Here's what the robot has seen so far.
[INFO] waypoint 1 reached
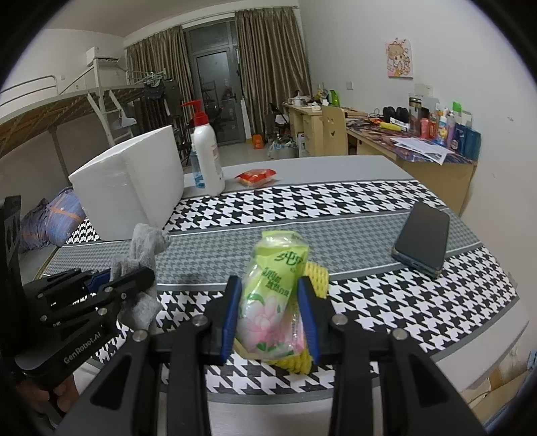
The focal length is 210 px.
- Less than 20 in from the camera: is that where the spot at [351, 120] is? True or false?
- False.
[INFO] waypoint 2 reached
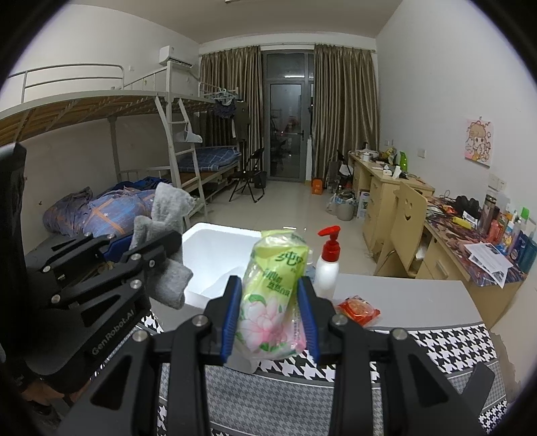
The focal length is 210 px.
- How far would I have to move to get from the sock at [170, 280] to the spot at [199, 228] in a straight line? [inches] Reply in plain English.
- Close to 9.4 in.
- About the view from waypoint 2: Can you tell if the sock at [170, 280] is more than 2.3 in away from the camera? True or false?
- True.
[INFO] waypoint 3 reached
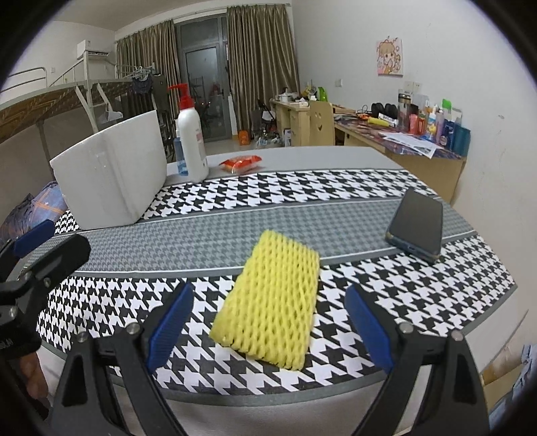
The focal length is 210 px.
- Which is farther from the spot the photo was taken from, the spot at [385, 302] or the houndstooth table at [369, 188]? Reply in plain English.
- It would be the houndstooth table at [369, 188].
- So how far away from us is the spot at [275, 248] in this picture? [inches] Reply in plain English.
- I'd estimate 7.3 in.
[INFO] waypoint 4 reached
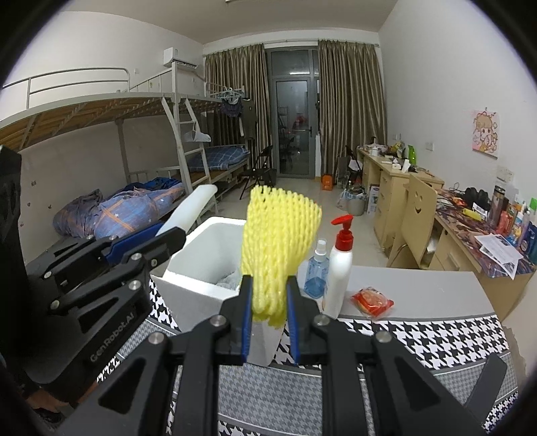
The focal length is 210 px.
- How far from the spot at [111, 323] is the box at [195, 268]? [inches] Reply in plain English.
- Around 10.6 in, point to point.
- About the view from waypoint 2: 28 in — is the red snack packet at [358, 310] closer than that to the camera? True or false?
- True.
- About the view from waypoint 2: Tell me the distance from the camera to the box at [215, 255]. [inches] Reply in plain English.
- Depth: 14.8 in.
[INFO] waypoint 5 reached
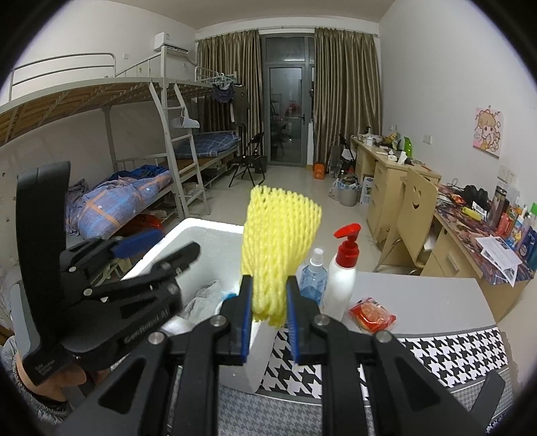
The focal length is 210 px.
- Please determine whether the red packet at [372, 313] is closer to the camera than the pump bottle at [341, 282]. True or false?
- False.
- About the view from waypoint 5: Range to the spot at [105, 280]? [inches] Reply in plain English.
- Around 47.9 in.
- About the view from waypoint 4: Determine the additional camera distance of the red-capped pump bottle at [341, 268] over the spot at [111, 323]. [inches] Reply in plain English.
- Something like 9.1 in.
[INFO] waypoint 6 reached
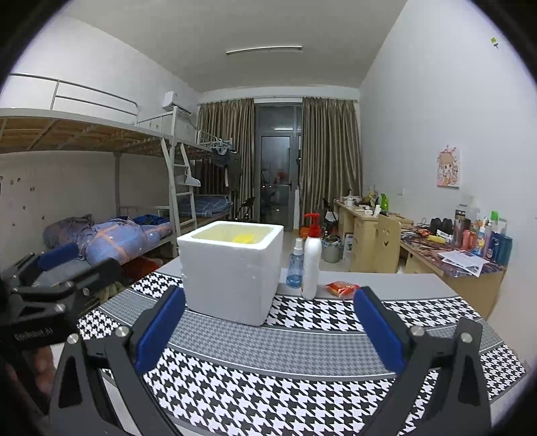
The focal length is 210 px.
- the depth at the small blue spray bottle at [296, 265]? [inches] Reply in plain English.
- I'd estimate 20.1 in.
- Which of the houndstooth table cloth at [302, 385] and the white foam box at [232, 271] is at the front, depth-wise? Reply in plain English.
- Should be the houndstooth table cloth.
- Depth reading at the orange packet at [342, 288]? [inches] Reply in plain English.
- Maybe 18.2 in.
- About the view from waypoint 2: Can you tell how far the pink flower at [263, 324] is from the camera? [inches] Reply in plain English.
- Maybe 4.0 in.
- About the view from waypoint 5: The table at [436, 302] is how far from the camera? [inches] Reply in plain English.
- 12.6 in from the camera.
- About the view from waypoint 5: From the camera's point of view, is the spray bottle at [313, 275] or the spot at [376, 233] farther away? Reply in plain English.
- The spot at [376, 233] is the farther one.
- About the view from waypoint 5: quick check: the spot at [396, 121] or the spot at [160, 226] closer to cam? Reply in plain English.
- The spot at [160, 226] is closer to the camera.
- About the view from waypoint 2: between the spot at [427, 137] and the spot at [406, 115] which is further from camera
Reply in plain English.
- The spot at [406, 115] is more distant.
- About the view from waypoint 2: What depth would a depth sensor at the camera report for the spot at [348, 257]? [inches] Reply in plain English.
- About 70.6 in from the camera.
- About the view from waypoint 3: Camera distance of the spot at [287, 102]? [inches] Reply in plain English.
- I'd say 86.6 in.
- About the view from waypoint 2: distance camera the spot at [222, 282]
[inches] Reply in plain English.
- Roughly 12.5 in from the viewpoint.
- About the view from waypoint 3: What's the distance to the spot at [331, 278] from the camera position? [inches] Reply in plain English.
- Roughly 7.4 in.
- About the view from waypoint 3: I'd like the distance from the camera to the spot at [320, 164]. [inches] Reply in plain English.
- Looks like 16.3 in.
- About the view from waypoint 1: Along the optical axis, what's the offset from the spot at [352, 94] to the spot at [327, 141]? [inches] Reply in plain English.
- Roughly -19.4 in.
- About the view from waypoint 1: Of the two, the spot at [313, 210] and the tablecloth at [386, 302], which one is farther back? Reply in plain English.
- The more distant is the spot at [313, 210].
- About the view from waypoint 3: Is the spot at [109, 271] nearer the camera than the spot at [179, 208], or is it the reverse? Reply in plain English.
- The spot at [109, 271] is closer to the camera.
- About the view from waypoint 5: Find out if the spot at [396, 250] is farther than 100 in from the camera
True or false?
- False.
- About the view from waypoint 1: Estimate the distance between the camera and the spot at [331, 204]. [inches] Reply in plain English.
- I'd say 13.4 in.
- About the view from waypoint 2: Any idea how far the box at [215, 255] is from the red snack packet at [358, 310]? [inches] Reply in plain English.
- roughly 11.7 in
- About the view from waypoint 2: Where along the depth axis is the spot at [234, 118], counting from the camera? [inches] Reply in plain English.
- The spot at [234, 118] sits about 117.3 in away.
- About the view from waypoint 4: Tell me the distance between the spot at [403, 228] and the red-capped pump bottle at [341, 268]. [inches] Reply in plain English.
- That's roughly 45.5 in.
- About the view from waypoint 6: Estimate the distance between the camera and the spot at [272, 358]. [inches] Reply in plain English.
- About 11.1 in.
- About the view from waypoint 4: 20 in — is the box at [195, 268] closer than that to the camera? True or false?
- True.
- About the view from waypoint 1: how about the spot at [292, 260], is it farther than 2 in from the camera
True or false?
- True.
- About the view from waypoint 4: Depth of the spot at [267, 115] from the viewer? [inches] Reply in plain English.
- The camera is 131.0 in from the spot at [267, 115].
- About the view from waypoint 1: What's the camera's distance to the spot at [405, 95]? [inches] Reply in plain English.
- I'd say 37.4 in.
